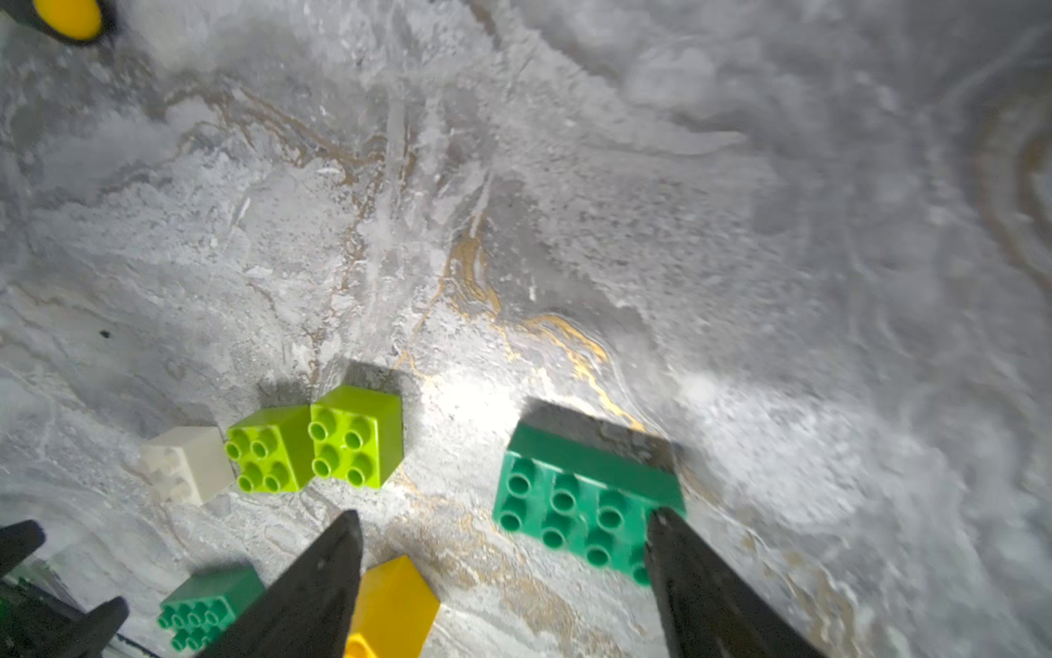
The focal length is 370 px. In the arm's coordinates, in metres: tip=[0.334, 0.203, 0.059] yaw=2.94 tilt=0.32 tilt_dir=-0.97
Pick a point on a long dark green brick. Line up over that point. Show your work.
Long dark green brick: pixel (580, 501)
Where the gripper would land: (538, 443)
Offset right in the picture ≈ 0.016 m
Offset up in the picture ≈ -0.015 m
Picture right, in the arm's axes = (cos(yaw), sin(yaw)) = (cos(2.94), sin(2.94)) = (-0.980, 0.200)
Picture up, in the arm's axes = (-sin(yaw), cos(yaw)) = (-0.200, -0.980)
Move = offset right * picture right + offset up * picture up = 0.016 * (-0.980, 0.200) + (-0.015) * (-0.200, -0.980) = (-0.013, 0.018) m
Goal = tip + move = (0.334, 0.203) + (-0.013, 0.018) = (0.321, 0.221) m
Distance to move = sqrt((-0.013)^2 + 0.018^2) = 0.022 m
Lined up to begin with (within 0.02 m)? 0.022 >= 0.02, so no
